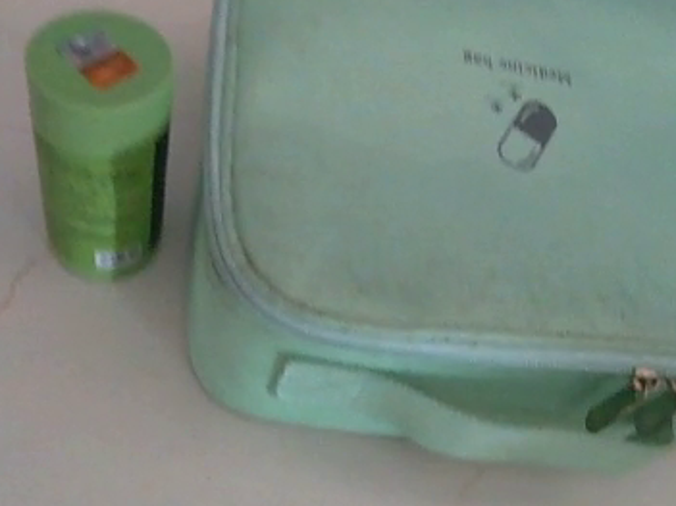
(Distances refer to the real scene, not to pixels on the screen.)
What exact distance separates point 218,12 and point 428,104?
93 mm

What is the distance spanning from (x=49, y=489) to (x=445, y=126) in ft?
0.662

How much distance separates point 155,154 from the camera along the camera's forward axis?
273 mm

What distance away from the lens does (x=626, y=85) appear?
33.6cm

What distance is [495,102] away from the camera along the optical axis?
1.024ft

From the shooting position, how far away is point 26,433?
28.3cm

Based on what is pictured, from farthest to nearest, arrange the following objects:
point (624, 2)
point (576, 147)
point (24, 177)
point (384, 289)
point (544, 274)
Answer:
point (624, 2) → point (24, 177) → point (576, 147) → point (544, 274) → point (384, 289)

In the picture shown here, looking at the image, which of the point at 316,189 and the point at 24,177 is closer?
the point at 316,189

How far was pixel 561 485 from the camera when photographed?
0.319 m

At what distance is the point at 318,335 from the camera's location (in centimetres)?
23.5

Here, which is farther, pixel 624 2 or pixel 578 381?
pixel 624 2

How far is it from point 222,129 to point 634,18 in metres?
0.218

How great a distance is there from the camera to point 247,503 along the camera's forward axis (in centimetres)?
28.7

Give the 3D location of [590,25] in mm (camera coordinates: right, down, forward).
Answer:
(118, -106, 353)

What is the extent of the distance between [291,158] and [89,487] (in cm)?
14.1

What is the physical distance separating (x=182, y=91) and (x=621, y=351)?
25.4 centimetres

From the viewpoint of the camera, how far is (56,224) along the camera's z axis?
29.7cm

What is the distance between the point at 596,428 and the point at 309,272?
0.118m

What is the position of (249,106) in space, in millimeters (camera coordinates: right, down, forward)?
(-33, -54, 277)

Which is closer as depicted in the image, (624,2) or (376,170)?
(376,170)

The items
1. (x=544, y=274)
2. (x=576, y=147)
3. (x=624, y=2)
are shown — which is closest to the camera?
(x=544, y=274)

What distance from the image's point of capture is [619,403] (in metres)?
0.266

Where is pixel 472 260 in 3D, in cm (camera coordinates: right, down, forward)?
(4.6, 0.2, 26.2)
